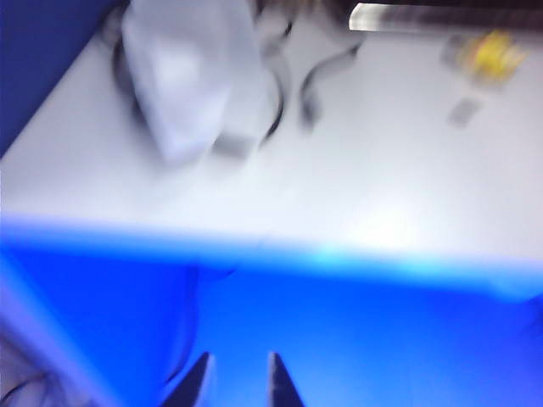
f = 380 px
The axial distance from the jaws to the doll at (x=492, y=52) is 0.336 metres.
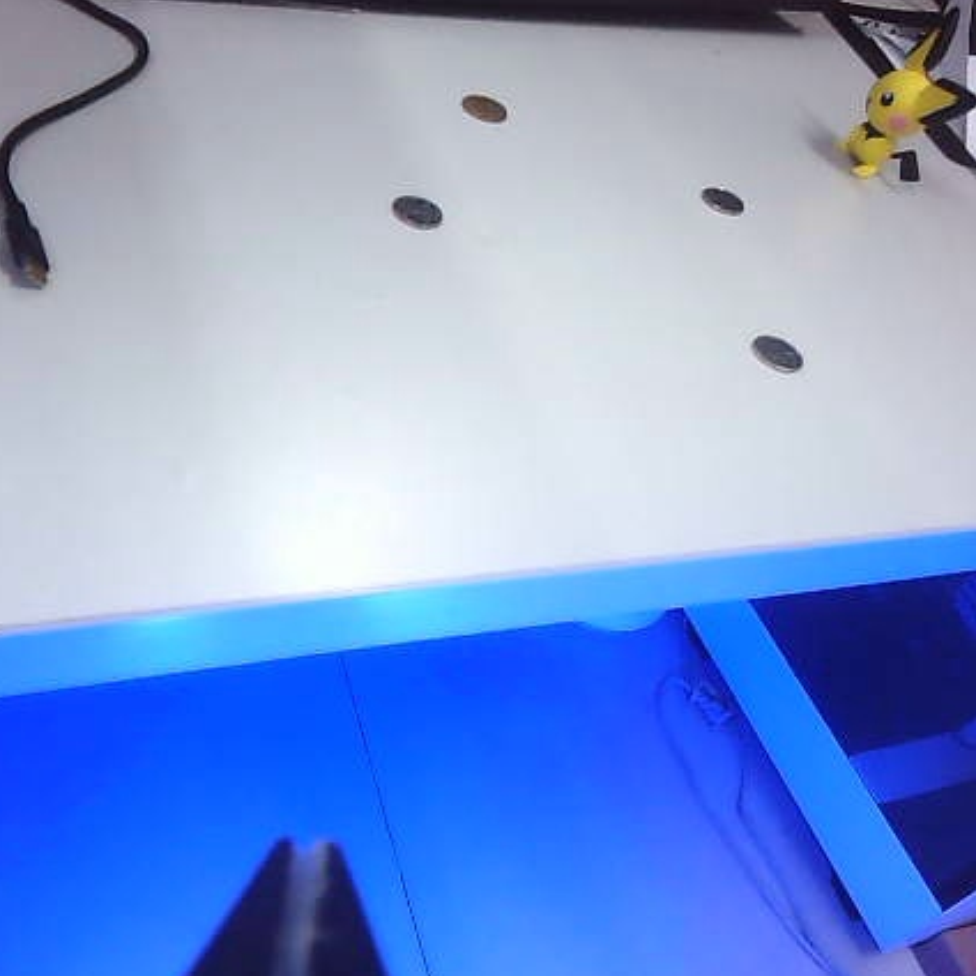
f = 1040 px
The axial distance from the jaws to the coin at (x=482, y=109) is 0.406 metres.
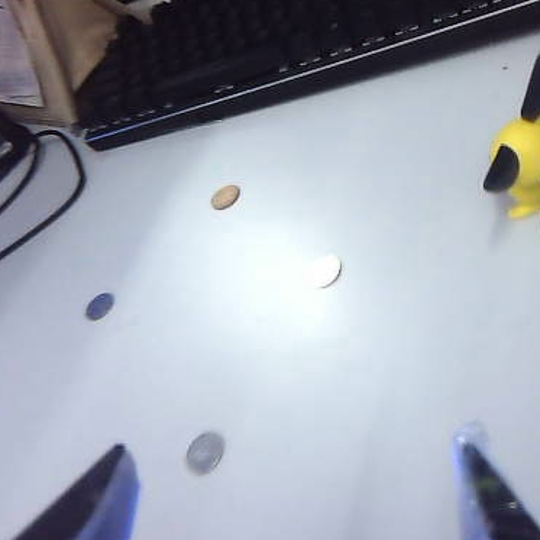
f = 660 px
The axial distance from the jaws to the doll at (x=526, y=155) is 0.195 metres.
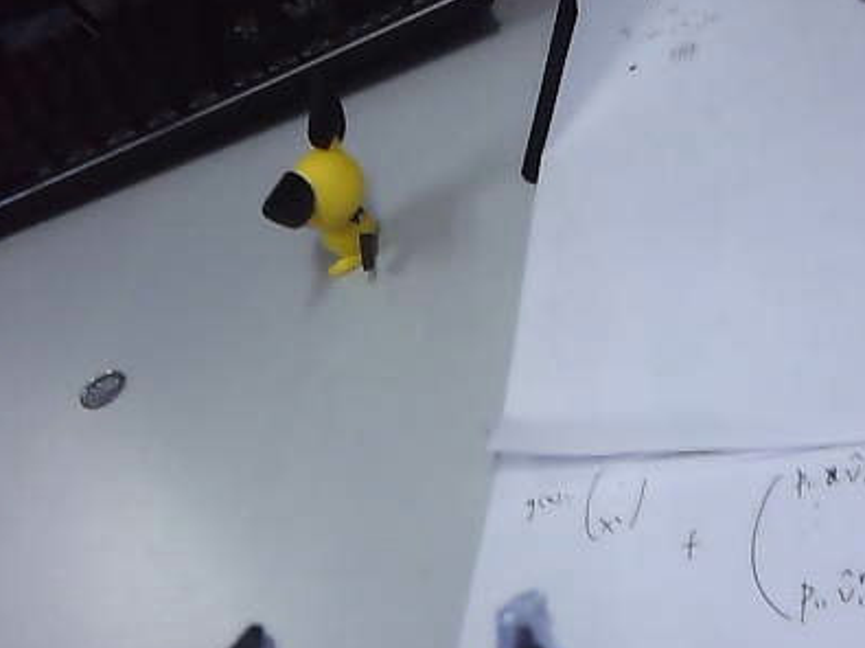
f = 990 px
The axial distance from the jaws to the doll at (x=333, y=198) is 0.267 metres.
